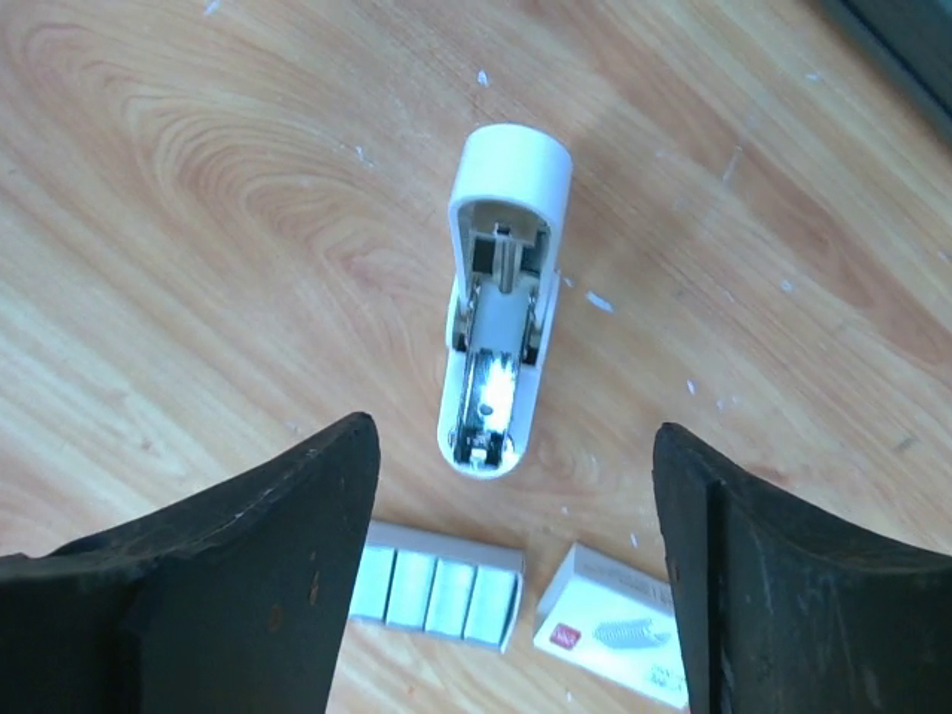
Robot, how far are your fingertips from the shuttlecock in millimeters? I can't spot any shuttlecock.
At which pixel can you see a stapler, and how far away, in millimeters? (503, 322), 170mm
